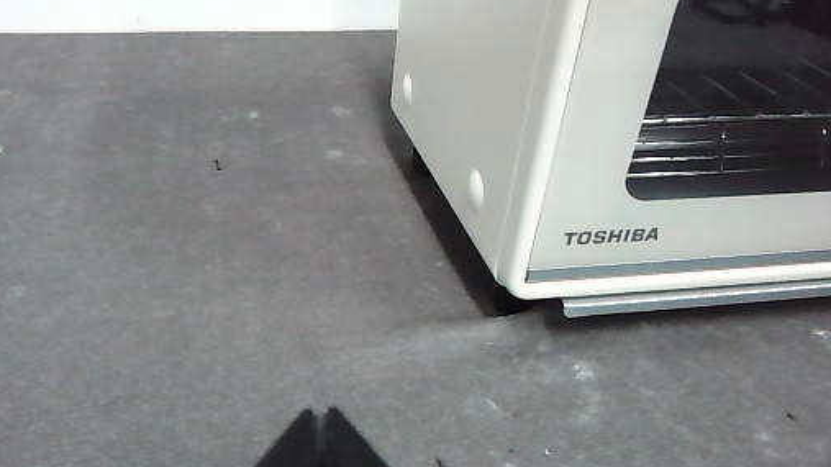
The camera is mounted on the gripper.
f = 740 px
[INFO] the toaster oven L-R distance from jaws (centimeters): right 10.4
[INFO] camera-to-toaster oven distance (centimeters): 26.9
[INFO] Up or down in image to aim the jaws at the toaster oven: up
